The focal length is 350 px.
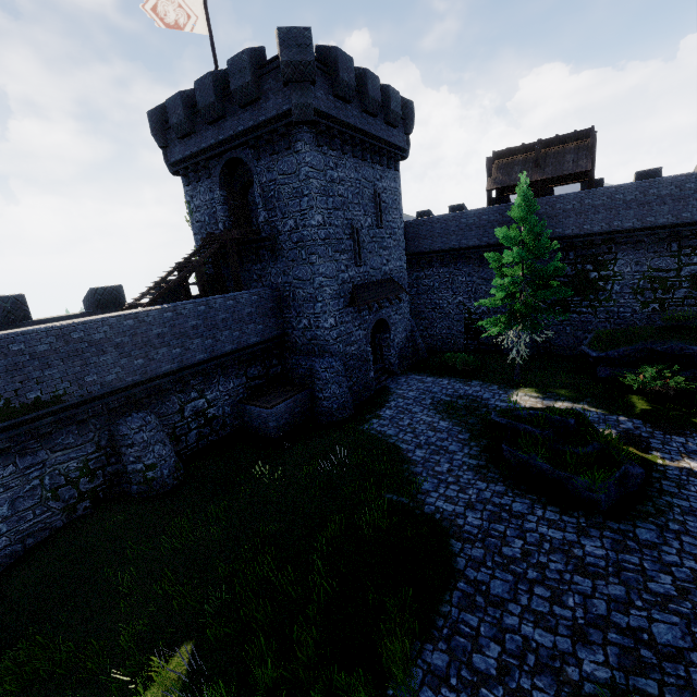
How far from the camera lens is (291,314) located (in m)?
18.8

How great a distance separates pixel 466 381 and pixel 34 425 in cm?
1924

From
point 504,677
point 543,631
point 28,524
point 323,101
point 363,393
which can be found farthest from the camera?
point 363,393

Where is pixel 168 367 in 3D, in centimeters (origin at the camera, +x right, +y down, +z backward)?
(-724, 77, -1400)

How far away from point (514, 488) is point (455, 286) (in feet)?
63.4

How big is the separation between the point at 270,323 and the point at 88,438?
911cm

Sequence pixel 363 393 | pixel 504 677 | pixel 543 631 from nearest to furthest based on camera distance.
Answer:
pixel 504 677 → pixel 543 631 → pixel 363 393

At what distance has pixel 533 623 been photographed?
23.0 feet

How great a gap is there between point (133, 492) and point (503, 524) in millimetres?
12588

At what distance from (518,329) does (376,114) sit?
1395 cm

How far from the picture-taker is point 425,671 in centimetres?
646

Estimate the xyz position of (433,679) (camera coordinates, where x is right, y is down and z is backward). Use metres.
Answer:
(1.55, 6.01, -6.33)

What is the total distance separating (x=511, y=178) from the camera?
23.6 metres

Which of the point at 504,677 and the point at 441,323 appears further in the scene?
the point at 441,323

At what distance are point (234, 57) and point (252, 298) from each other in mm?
10484

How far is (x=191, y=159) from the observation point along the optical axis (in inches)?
762

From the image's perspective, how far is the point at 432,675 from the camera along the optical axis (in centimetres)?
638

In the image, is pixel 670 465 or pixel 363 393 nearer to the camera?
pixel 670 465

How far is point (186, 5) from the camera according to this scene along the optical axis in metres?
16.8

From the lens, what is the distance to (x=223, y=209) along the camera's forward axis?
64.0 ft

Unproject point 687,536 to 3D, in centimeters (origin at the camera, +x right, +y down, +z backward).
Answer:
(805, 446, -827)

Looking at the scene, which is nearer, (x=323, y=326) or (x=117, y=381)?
(x=117, y=381)

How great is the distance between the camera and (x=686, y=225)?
19.3 meters
